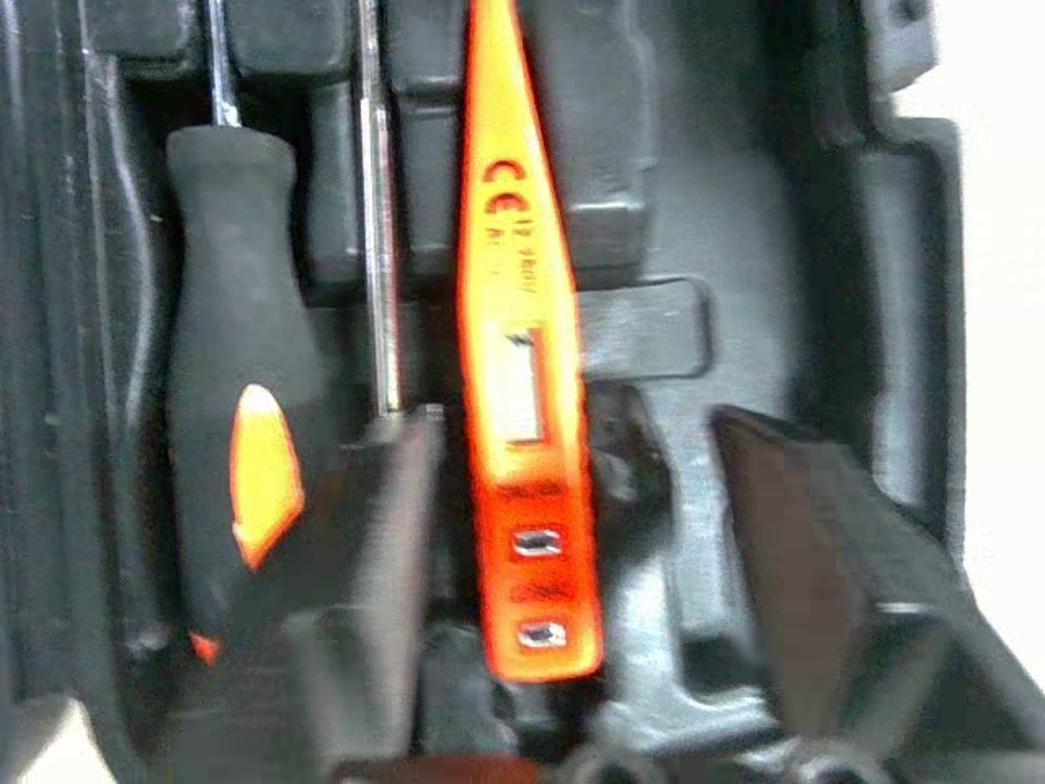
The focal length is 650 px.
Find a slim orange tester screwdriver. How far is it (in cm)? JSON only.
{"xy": [518, 351], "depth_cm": 10.8}
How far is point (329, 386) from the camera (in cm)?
11.0
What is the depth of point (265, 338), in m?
0.11
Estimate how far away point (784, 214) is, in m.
0.14
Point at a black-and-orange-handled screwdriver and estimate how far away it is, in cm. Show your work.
Location: (242, 432)
Endpoints: (177, 330), (309, 322)
Span in pixels = sqrt((309 - 177)**2 + (330 - 322)**2) = 132 px
True span ~ 2.1 cm
Distance from the camera = focal length * true span / span in pixels = 650 * 2.1 / 132 = 10.3 cm
